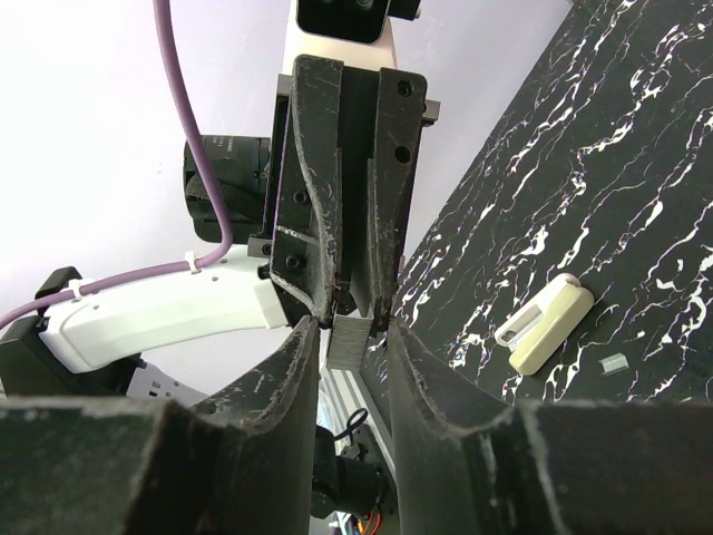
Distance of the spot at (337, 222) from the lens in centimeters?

15.6

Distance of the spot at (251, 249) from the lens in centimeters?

21.8

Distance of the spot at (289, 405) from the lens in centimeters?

7.6

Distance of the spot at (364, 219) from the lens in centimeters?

17.7

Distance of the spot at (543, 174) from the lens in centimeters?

56.4

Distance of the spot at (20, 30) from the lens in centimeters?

55.6

